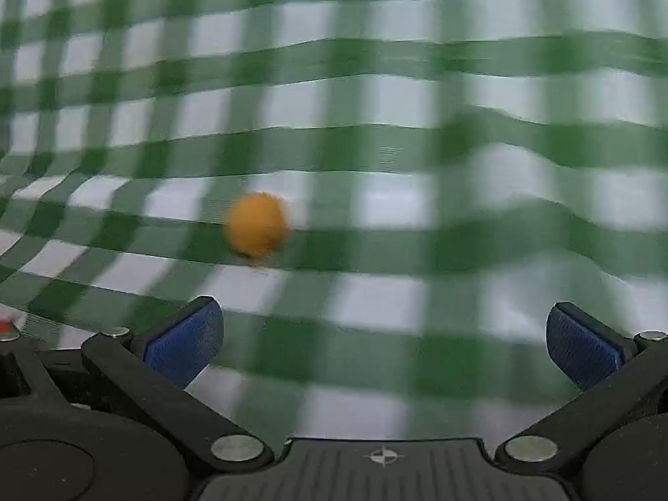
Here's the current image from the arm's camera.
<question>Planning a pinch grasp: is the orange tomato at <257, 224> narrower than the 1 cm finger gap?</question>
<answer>No.</answer>
